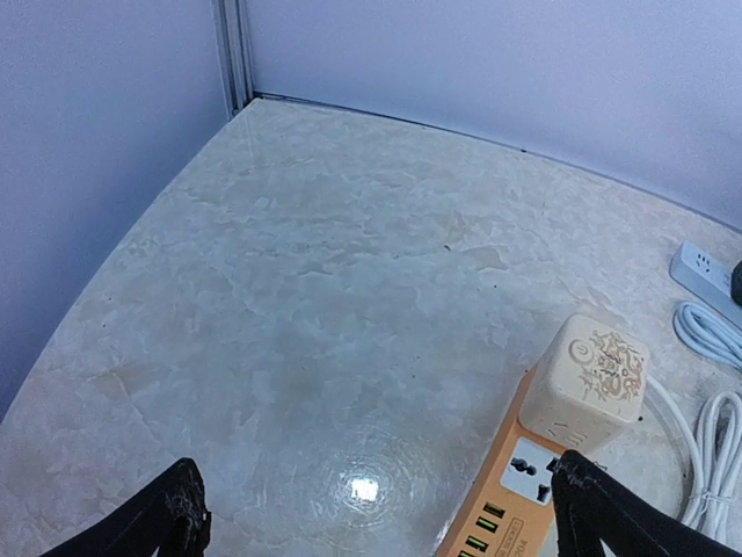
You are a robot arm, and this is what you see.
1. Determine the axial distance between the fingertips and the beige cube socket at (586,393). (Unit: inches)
2.9 in
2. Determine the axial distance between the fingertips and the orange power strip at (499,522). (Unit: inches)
2.0 in
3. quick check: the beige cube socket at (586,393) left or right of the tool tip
right
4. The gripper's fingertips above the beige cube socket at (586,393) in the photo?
no
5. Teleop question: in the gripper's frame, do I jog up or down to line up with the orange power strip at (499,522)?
down
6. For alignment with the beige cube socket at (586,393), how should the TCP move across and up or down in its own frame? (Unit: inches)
right 4.2 in, down 1.7 in
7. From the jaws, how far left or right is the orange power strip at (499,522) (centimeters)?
right 6.9 cm
